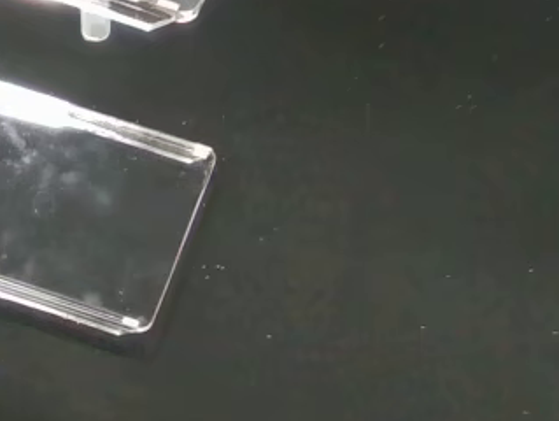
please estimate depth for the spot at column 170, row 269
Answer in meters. 0.434 meters
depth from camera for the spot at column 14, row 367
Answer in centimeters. 40.5 centimeters
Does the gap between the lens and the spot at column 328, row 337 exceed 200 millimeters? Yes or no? yes
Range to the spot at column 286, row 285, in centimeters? 44.2 centimeters
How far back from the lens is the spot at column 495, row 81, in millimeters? 521 millimeters
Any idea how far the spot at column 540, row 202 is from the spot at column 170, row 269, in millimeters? 171 millimeters
